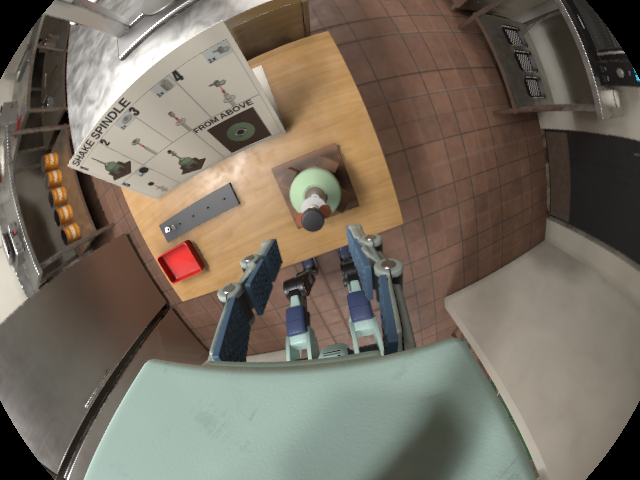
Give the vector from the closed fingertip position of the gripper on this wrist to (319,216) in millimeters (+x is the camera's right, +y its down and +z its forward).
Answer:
(5, -37, 59)

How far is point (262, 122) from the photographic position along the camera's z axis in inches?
15.22

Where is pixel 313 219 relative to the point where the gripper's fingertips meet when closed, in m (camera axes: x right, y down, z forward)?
(-0.001, -0.034, 0.061)

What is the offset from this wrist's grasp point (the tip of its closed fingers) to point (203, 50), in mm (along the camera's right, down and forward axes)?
(-155, -274, 14)

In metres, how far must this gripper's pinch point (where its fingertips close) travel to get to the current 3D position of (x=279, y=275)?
1.34

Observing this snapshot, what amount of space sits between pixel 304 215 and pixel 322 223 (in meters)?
0.02

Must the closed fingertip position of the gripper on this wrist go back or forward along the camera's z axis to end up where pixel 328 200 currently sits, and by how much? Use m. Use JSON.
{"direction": "forward", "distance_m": 0.202}

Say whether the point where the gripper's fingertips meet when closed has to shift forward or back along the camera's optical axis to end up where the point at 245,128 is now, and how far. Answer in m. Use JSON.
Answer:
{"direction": "forward", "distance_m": 0.217}

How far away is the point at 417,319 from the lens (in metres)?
1.65

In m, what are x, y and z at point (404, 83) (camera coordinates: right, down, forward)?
(0.510, -0.944, 0.992)

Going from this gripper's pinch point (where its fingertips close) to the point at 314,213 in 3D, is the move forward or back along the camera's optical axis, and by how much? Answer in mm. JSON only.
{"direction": "forward", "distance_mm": 58}

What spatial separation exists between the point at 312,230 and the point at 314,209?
0.076 ft

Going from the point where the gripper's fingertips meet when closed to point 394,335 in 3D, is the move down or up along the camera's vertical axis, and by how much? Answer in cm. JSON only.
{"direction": "down", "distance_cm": 2.1}

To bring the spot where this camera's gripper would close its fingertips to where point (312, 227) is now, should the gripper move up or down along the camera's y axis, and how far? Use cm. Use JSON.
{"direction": "up", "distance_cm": 2.5}

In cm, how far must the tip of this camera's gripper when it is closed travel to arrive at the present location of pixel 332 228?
37.1

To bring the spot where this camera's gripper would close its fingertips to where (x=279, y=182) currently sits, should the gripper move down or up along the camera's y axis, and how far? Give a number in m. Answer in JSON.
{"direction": "up", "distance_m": 0.145}

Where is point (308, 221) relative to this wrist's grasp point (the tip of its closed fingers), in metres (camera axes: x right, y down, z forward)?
(-0.006, -0.032, 0.061)

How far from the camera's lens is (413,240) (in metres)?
1.37

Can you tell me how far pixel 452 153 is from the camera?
1.15m

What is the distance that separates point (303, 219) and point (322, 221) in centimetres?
2.1
